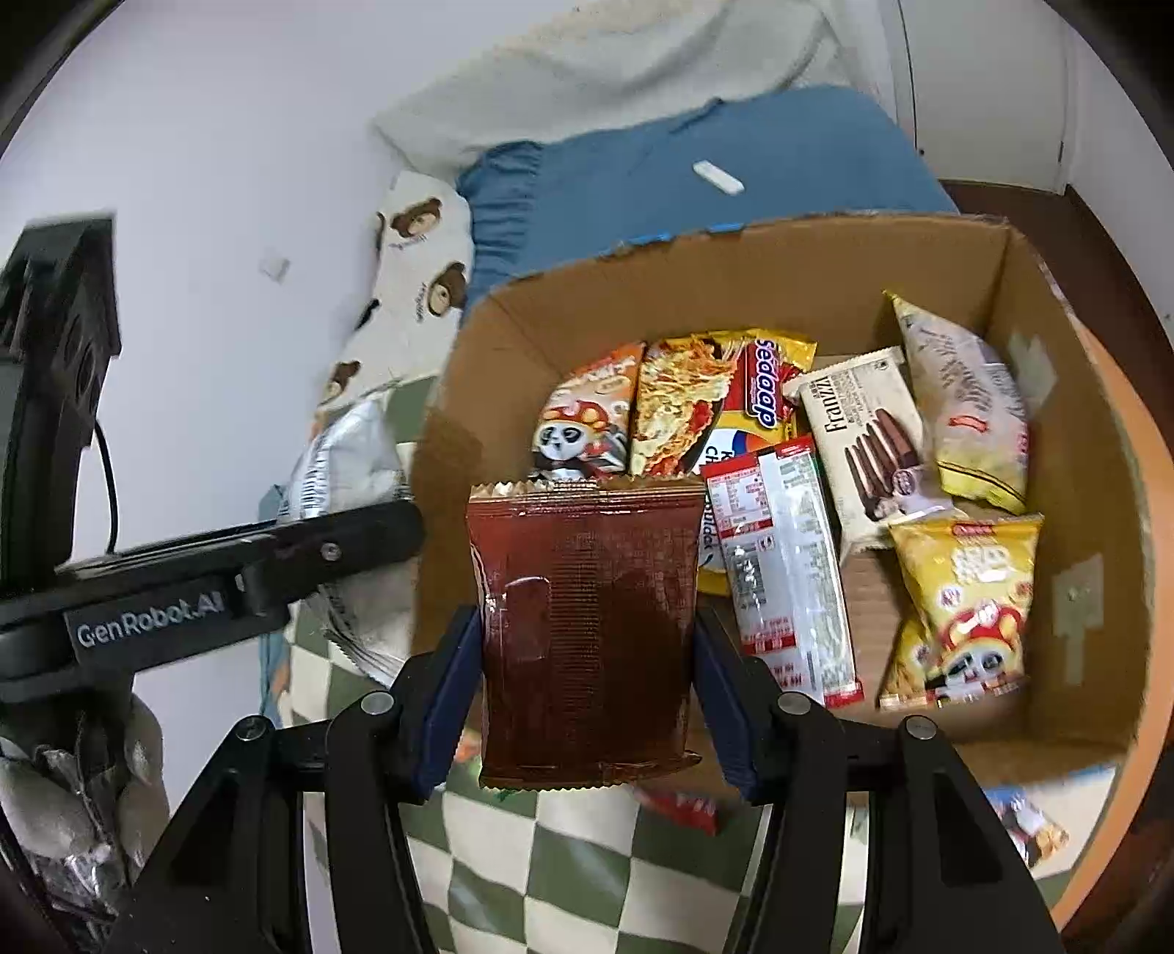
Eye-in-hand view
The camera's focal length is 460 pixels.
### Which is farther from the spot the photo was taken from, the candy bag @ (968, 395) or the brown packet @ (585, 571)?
candy bag

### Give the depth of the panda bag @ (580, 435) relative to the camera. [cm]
27.6

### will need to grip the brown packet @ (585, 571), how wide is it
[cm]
4.8

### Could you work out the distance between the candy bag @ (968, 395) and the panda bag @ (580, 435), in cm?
22.2

